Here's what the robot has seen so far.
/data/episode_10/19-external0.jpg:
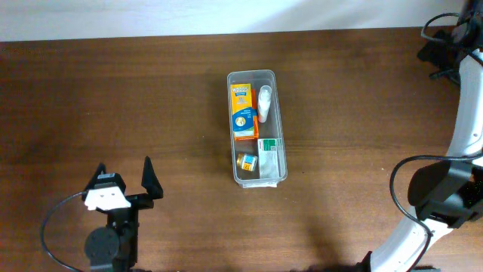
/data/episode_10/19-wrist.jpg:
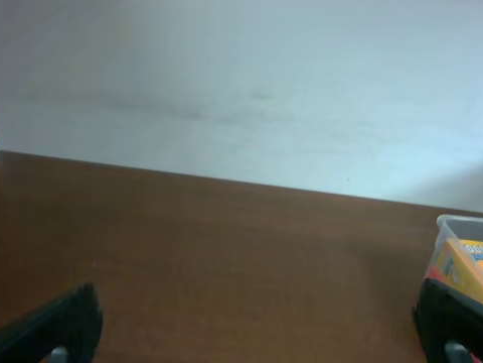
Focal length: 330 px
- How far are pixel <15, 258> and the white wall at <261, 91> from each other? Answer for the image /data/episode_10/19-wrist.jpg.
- approximately 17.3 inches
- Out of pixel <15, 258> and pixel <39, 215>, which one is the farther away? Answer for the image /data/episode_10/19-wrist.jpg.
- pixel <39, 215>
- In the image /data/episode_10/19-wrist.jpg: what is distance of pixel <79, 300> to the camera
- approximately 3.5 inches
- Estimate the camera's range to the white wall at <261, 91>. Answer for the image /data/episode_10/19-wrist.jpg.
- approximately 22.9 inches
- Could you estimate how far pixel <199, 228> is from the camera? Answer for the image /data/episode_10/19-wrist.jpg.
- approximately 20.0 inches
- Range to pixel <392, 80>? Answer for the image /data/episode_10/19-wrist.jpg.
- approximately 21.4 inches
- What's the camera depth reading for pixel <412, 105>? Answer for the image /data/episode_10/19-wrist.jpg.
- approximately 21.9 inches
